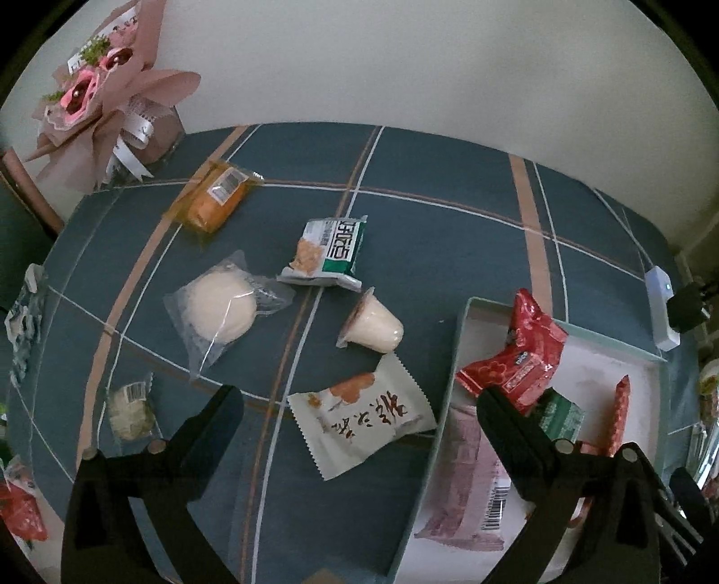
Depth to the surface at (519, 252), please. I need it in centimeters. Roughly is fine. Just the number. 25
Depth to the surface at (392, 414), please. I need it in centimeters. Roughly is fine. Just the number. 17
Depth to the surface at (323, 391), please. I need it in centimeters. Roughly is fine. Just the number. 18
Depth to the surface at (368, 261), please. I need it in centimeters. Roughly is fine. Just the number. 24
